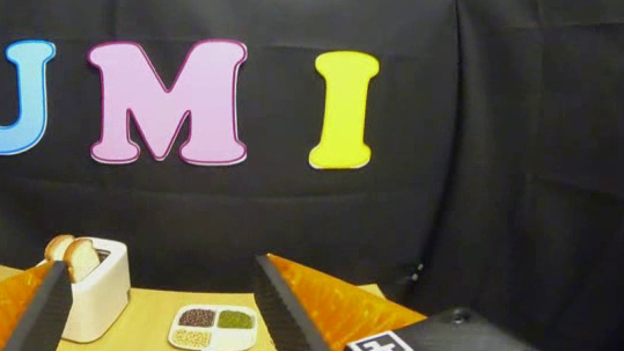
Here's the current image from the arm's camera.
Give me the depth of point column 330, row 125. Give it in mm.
approximately 864 mm

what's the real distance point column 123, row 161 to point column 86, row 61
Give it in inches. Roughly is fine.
approximately 11 in

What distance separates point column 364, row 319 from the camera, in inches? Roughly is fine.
approximately 4 in

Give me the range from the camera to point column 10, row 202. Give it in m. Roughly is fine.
approximately 0.70 m

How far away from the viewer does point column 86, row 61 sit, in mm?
approximately 666 mm

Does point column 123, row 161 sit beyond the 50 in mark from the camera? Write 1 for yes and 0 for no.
0

